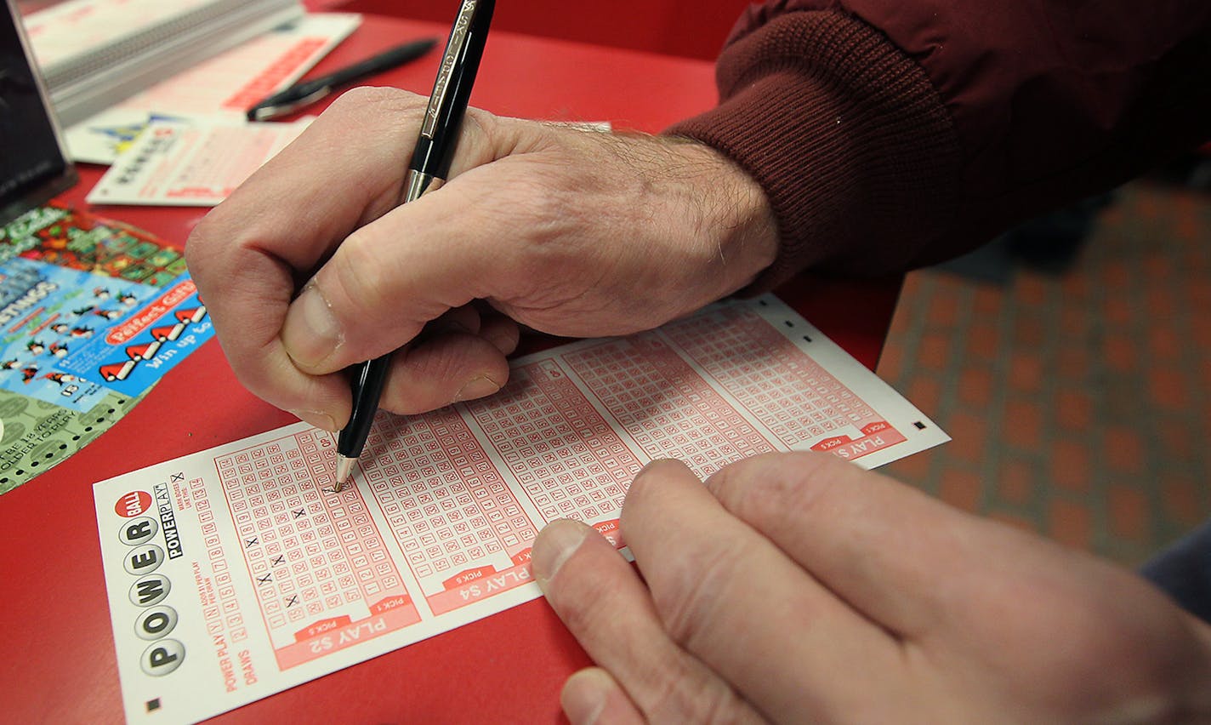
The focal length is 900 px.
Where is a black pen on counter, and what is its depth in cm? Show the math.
Pixel: (337, 82)
Opposite edges: (250, 116), (436, 40)
Apparent size = √((436 − 250)² + (116 − 40)²) = 201 px
True size ≈ 11.0 cm
Depth = focal length × true size / apparent size = 900 × 11.0 / 201 = 49.3 cm
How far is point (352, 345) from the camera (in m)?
0.267
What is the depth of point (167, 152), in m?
0.439
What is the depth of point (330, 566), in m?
0.256
